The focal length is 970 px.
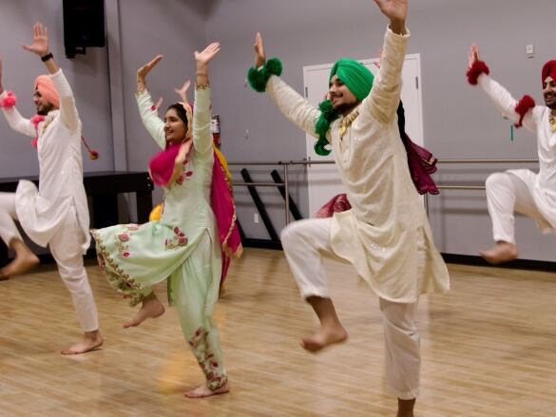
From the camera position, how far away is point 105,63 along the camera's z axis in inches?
425

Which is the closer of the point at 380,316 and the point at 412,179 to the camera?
the point at 412,179

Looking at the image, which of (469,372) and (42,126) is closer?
(469,372)

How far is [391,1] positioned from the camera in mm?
3422

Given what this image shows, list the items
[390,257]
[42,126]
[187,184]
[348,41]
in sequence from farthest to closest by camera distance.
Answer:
[348,41], [42,126], [187,184], [390,257]

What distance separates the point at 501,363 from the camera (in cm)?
515

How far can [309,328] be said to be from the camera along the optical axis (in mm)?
6356

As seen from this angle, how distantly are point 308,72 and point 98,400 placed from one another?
6.23 metres

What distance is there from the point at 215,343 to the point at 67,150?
5.71 ft

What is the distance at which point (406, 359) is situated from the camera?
3.82 meters

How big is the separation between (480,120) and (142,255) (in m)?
4.91

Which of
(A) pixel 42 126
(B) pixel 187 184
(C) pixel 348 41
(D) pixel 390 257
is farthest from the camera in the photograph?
(C) pixel 348 41

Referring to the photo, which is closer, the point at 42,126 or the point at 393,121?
the point at 393,121

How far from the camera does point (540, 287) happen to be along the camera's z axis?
755 centimetres

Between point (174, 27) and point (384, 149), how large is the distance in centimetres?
812

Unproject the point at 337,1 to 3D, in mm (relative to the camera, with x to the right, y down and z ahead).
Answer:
(620, -2147, 10040)

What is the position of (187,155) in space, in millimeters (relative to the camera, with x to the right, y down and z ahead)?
(-432, -255, 4665)

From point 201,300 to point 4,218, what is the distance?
1.58 meters

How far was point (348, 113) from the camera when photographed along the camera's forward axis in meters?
3.89

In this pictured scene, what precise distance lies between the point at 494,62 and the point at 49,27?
473cm

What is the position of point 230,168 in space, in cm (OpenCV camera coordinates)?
(-56, -47, 1146)

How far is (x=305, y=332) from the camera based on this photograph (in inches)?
244

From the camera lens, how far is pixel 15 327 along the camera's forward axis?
22.4 ft
